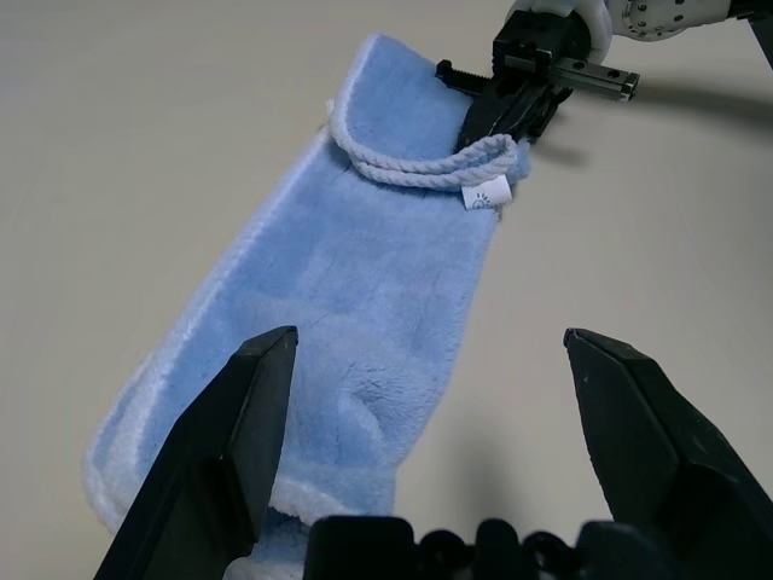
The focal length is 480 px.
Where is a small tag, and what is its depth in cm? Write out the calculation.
Position in the image: (488, 195)
Opposite edges: (464, 203), (509, 189)
Apparent span = sqrt((509 - 464)^2 + (203 - 189)^2) = 47 px
Actual span ≈ 2.2 cm
Distance from the camera = focal length * actual span / apparent span = 480 * 2.2 / 47 = 22.5 cm
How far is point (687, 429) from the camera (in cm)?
7.7
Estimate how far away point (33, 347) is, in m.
0.20
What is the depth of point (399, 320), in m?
0.19
